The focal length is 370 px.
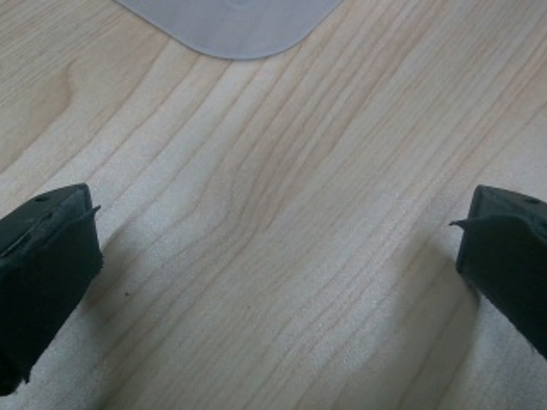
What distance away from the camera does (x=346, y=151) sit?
0.361 ft

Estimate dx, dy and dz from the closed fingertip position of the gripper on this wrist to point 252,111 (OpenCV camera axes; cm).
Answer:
(-0.9, -3.1, 0.2)

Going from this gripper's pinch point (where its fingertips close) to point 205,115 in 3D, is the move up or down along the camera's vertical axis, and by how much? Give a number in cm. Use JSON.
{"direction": "up", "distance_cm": 2.9}

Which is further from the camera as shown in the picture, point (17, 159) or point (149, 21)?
point (149, 21)

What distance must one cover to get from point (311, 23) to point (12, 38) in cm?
10.2

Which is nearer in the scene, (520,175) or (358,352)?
(358,352)

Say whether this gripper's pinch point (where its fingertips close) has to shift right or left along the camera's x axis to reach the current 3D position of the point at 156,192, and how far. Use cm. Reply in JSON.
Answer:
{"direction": "left", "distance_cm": 3.5}

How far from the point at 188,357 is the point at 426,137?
0.09m

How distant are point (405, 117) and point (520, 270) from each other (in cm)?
5.9

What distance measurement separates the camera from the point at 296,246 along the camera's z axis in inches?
3.86

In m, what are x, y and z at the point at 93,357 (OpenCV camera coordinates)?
(-0.042, 0.036, 0.084)

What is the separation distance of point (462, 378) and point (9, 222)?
0.10 meters

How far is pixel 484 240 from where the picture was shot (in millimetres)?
81

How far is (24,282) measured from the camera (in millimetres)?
58

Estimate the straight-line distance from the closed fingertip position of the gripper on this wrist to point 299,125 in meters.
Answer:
0.03

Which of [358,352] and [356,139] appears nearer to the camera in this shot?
[358,352]

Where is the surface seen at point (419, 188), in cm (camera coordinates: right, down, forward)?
(4.1, -0.5, 10.7)

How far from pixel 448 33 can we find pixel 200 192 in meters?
0.10

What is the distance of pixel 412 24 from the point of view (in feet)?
0.43

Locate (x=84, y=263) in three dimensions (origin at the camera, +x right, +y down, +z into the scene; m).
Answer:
(-0.040, 0.012, 0.076)

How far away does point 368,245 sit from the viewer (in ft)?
0.33

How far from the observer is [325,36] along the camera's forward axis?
5.00 inches

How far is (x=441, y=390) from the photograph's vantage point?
87mm

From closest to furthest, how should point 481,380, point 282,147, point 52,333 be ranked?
point 52,333
point 481,380
point 282,147

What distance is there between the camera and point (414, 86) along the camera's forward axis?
0.12 metres

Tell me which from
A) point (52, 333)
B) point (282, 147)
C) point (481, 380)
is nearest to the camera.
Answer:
point (52, 333)
